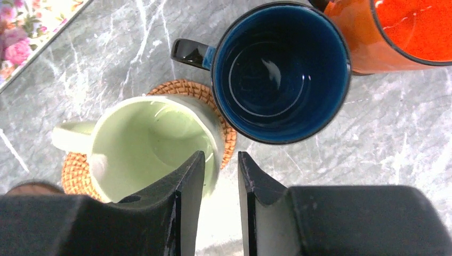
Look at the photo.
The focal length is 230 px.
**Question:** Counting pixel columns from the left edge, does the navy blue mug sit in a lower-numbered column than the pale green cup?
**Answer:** no

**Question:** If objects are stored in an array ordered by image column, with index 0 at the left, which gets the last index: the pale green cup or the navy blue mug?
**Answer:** the navy blue mug

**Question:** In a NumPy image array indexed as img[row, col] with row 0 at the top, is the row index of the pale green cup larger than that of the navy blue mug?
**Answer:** yes

